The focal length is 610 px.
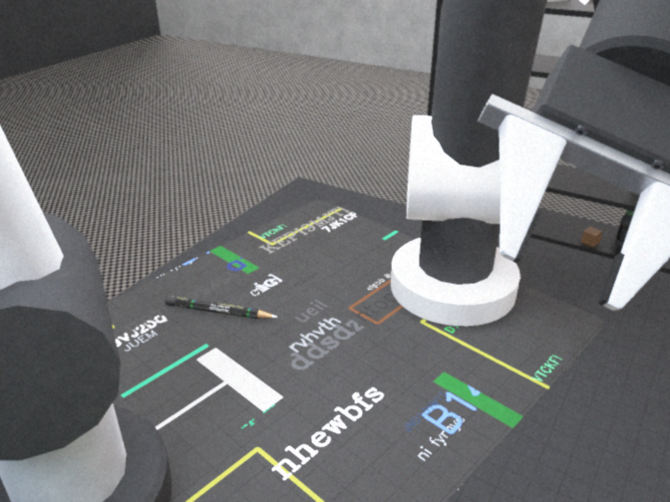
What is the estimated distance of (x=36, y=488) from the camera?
37.8 cm

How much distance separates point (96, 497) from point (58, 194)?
2234mm

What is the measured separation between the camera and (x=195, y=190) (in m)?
2.419

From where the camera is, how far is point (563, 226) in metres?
2.140

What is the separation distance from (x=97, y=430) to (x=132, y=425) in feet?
0.271

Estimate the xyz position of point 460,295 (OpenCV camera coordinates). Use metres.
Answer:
(0.124, 0.044, 0.616)

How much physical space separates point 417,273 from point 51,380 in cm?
40.7

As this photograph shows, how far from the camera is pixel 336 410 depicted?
0.531 metres

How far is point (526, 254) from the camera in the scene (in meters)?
0.747

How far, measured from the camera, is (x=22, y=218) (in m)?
0.309

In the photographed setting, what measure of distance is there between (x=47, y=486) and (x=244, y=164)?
232.2 centimetres

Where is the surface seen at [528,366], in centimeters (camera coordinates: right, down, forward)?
(18.0, 10.7, 58.1)

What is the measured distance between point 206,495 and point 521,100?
40.7cm

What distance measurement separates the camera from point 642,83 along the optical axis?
0.904 ft

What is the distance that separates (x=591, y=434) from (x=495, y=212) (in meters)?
0.206

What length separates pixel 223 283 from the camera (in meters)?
0.693

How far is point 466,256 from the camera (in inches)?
24.16

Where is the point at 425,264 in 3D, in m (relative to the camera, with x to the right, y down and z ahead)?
(0.094, 0.014, 0.645)
